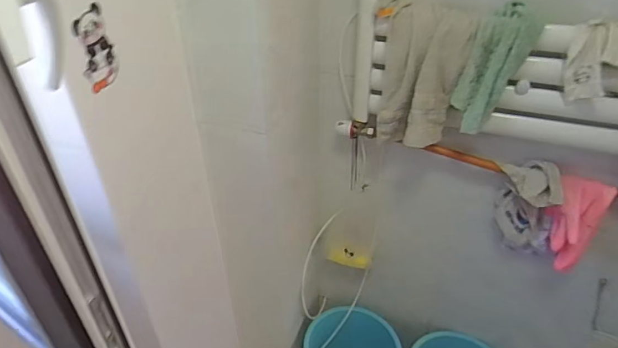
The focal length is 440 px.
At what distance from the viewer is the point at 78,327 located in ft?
1.66

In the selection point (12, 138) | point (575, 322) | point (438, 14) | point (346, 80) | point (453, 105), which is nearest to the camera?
point (12, 138)

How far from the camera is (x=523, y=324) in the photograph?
4.582ft

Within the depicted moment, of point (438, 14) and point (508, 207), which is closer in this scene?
point (438, 14)

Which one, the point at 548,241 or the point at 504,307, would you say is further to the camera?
the point at 504,307

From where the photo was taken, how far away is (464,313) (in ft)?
4.96

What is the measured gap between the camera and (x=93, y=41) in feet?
2.09

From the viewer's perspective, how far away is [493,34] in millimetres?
876

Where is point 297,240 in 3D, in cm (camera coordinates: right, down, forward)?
(-4.5, 20.4, 141.4)

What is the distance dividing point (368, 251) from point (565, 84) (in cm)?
67.8

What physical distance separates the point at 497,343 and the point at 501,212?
549mm

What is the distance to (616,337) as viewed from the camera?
1370 mm

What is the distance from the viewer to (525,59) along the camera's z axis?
919mm

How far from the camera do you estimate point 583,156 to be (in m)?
1.13

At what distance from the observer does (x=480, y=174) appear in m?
1.18

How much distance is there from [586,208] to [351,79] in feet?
1.90

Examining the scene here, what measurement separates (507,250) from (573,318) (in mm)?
252

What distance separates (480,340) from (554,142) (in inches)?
25.79

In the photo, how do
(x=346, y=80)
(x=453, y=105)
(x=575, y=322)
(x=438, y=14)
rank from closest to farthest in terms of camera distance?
(x=438, y=14), (x=453, y=105), (x=346, y=80), (x=575, y=322)

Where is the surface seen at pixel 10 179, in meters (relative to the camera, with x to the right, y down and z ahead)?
(-0.273, 0.005, 0.373)

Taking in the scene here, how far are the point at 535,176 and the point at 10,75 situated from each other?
40.73 inches

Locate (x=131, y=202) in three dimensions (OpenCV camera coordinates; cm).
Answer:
(-37.8, 5.9, 90.0)

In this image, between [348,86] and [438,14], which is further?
[348,86]
